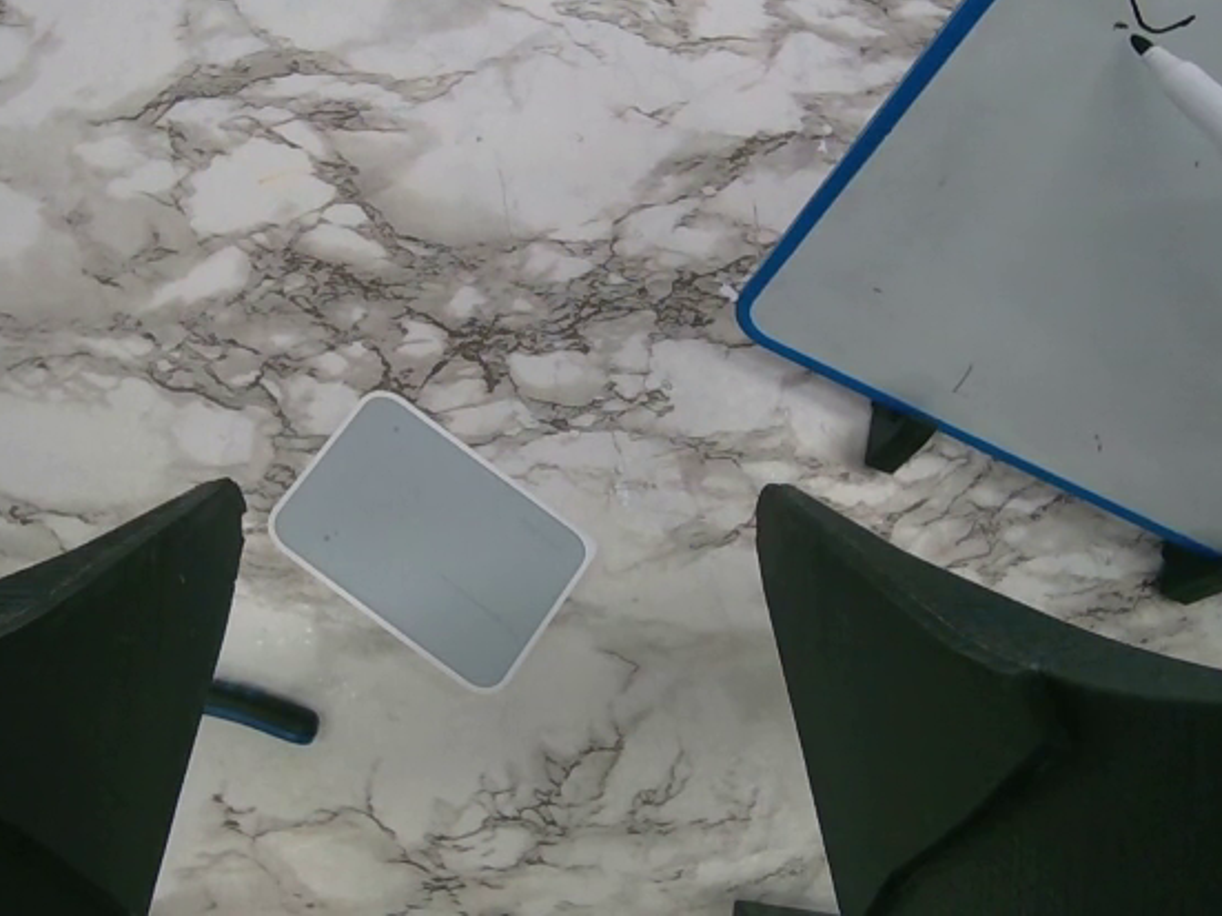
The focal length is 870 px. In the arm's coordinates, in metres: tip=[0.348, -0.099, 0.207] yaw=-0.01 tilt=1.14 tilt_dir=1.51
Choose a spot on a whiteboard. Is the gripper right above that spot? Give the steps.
Whiteboard: at (1010, 267)
Spot straight below the gripper: (461, 570)
Error right in the picture ≈ 0.169 m
Error up in the picture ≈ 0.091 m
Picture right, in the arm's axes = (cos(yaw), sin(yaw)) = (cos(-0.01), sin(-0.01)) = (1.000, -0.010)
Picture up, in the arm's axes = (-sin(yaw), cos(yaw)) = (0.010, 1.000)
Move = error right * picture right + error up * picture up = 0.169 * (1.000, -0.010) + 0.091 * (0.010, 1.000) = (0.170, 0.089) m
New position = tip + move = (0.348, -0.099) + (0.170, 0.089) = (0.518, -0.010) m
Length of the move = sqrt(0.170^2 + 0.089^2) = 0.192 m
Lined up (within 0.02 m)? 0.192 >= 0.02, so no
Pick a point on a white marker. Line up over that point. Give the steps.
White marker: at (1187, 85)
Spot straight below the gripper: (461, 570)
Error right in the picture ≈ 0.168 m
Error up in the picture ≈ 0.107 m
Picture right, in the arm's axes = (cos(yaw), sin(yaw)) = (cos(-0.01), sin(-0.01)) = (1.000, -0.010)
Picture up, in the arm's axes = (-sin(yaw), cos(yaw)) = (0.010, 1.000)
Move = error right * picture right + error up * picture up = 0.168 * (1.000, -0.010) + 0.107 * (0.010, 1.000) = (0.169, 0.105) m
New position = tip + move = (0.348, -0.099) + (0.169, 0.105) = (0.517, 0.006) m
Length of the move = sqrt(0.169^2 + 0.105^2) = 0.199 m
Lined up to begin with (within 0.02 m)? 0.199 >= 0.02, so no
